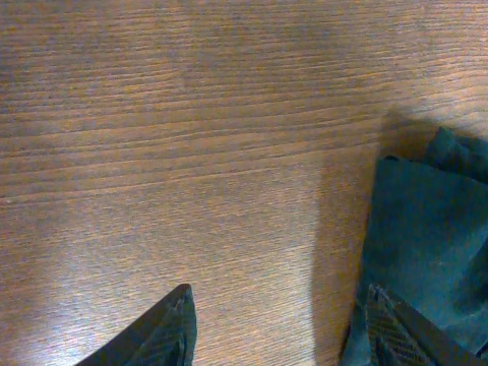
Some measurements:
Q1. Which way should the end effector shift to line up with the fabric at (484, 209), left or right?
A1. right

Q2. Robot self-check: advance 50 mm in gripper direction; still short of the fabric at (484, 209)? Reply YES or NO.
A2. YES

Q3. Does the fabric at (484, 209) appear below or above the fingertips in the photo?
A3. above

